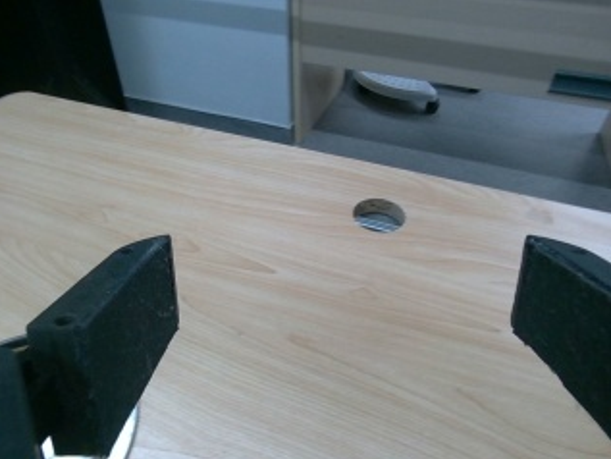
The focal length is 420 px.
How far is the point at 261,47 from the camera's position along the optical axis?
55.42 inches

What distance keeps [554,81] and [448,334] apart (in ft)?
3.974

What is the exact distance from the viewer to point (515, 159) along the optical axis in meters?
1.583

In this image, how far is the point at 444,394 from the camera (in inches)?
10.53

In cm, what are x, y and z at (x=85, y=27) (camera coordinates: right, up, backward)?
(-67.8, 62.2, -129.1)

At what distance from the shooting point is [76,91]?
4.633 feet

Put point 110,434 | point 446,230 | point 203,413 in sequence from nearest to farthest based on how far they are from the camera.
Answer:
1. point 110,434
2. point 203,413
3. point 446,230

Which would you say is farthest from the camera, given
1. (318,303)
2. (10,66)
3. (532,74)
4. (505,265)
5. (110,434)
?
(10,66)

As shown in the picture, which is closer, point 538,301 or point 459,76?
point 538,301

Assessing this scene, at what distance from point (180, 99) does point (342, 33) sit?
0.700 m

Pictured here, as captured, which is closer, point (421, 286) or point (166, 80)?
point (421, 286)

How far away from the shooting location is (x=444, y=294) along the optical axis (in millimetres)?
329

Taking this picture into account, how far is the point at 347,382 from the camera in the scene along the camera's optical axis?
10.78 inches

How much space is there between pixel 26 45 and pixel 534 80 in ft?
5.185

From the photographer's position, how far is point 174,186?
0.433 meters

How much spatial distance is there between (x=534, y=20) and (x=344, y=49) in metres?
0.550

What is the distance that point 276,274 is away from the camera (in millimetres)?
342

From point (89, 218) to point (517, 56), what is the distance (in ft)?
4.090

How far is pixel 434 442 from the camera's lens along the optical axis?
24.6 cm

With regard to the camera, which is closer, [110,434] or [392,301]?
[110,434]

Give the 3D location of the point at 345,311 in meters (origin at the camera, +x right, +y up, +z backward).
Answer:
(0.031, -0.062, -0.316)

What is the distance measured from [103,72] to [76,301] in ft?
5.093

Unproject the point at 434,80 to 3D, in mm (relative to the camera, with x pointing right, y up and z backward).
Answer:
(409, 473, -1318)
